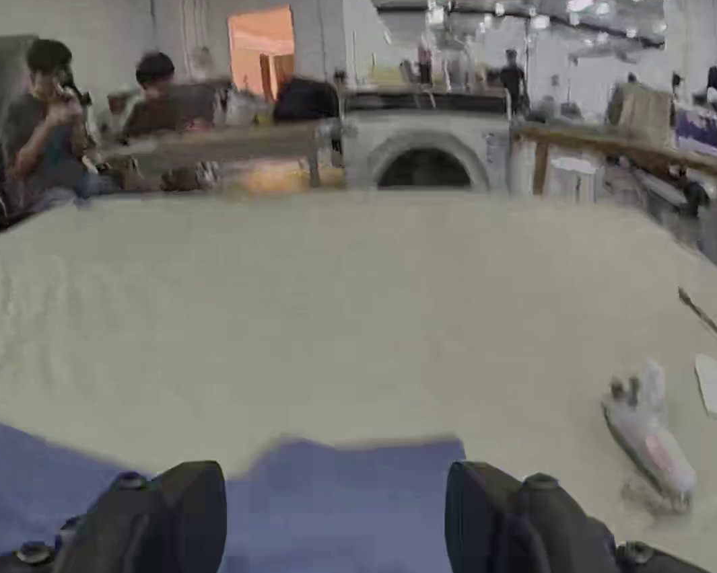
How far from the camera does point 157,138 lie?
47.47 inches

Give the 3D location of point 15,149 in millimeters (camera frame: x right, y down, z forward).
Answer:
(-1544, -646, 1194)

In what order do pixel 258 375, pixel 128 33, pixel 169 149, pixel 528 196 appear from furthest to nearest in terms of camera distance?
1. pixel 128 33
2. pixel 169 149
3. pixel 528 196
4. pixel 258 375

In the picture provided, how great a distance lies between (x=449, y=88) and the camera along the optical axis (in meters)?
1.19

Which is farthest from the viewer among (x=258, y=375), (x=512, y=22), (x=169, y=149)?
(x=512, y=22)

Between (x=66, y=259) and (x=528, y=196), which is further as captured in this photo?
(x=528, y=196)

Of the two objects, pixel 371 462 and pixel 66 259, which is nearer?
pixel 371 462

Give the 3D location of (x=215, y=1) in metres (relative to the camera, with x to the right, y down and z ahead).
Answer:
(-2.244, -4.707, 4.857)

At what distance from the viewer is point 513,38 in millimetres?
6393

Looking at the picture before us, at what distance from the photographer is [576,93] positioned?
6.31 meters

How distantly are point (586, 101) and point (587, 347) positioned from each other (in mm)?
8280

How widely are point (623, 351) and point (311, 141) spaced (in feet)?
3.64

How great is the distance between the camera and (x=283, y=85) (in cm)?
124.2

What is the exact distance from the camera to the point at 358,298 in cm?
50.2

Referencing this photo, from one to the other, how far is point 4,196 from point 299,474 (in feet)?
11.08

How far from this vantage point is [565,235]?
0.72 metres

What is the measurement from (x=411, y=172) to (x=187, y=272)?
38.14 inches

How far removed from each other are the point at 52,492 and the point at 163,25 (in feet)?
22.06

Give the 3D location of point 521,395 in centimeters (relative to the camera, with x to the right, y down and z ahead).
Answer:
(15.7, 10.2, 33.7)

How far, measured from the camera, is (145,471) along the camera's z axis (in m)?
0.26

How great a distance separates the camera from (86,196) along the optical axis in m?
1.45

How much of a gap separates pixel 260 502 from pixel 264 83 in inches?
261.16

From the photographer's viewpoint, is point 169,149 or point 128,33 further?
point 128,33
